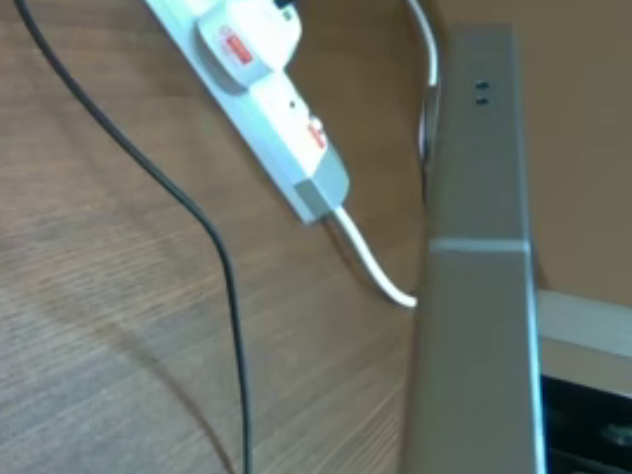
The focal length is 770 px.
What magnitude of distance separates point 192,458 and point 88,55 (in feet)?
0.680

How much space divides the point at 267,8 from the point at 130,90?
92 millimetres

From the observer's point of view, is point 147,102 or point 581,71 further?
point 581,71

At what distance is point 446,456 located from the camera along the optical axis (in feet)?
0.221

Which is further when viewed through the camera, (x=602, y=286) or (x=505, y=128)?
(x=602, y=286)

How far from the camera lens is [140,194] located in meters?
0.411

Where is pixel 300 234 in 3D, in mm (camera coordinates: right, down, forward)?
(-8, -2, 517)

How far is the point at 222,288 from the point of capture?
0.435m

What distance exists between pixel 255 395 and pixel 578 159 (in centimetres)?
60.8

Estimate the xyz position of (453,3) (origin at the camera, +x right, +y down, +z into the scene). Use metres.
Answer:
(0.170, -0.287, 0.930)

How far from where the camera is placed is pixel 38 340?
334 mm

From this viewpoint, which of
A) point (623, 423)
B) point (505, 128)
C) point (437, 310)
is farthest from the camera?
point (623, 423)

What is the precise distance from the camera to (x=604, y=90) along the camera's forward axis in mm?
859

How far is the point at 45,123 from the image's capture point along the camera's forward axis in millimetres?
379

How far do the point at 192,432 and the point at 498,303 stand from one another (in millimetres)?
323

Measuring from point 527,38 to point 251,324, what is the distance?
23.78 inches

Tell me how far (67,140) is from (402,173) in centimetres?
35.7

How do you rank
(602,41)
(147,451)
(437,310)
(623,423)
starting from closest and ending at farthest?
(437,310)
(623,423)
(147,451)
(602,41)

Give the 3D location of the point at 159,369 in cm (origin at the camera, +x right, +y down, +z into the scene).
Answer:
(-7.1, 6.2, 38.0)

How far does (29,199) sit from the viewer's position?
356 millimetres

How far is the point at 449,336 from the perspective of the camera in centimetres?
7.8

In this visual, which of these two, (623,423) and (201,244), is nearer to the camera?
(623,423)

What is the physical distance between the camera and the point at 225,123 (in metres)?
0.491
